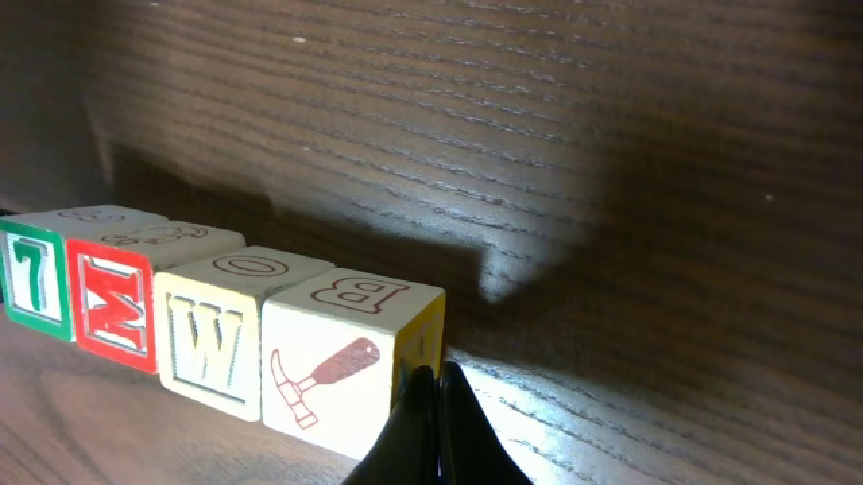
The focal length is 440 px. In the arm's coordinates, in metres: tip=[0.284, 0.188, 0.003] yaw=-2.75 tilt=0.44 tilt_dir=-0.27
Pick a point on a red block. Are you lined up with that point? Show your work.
Red block: at (109, 270)
Going straight down, the gripper lands at: (448, 371)
Offset right in the image ≈ -0.071 m
Offset up in the image ≈ 0.026 m
Image right, in the arm's axes = (cos(yaw), sin(yaw)) = (cos(-2.75), sin(-2.75)) = (-0.924, -0.382)
Image up, in the arm's axes = (-sin(yaw), cos(yaw)) = (0.382, -0.924)
Move = offset right × image right + offset up × image up = -0.071 × (-0.924, -0.382) + 0.026 × (0.382, -0.924) = (0.076, 0.003) m
Goal = tip + move = (0.284, 0.188) + (0.076, 0.003) = (0.360, 0.191) m
Length of the move = √(0.076² + 0.003²) = 0.076 m
Lined up (within 0.02 m)? 0.076 ≥ 0.02, so no
